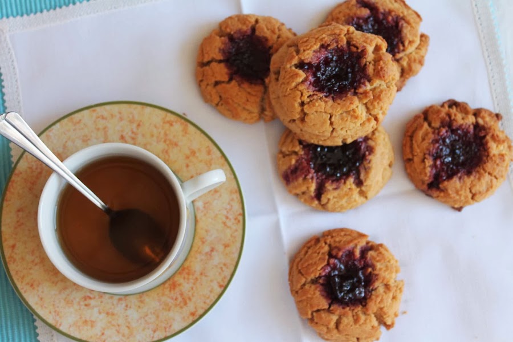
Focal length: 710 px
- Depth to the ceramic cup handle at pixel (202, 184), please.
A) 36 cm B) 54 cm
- A
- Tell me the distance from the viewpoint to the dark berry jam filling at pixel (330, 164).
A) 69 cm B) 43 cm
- B
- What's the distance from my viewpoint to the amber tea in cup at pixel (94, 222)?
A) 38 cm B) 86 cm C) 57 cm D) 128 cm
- A
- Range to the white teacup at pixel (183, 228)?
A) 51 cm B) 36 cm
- B
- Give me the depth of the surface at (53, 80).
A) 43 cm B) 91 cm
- A
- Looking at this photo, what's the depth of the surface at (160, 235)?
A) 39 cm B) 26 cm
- A
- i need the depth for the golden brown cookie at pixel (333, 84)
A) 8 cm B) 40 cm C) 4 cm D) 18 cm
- B
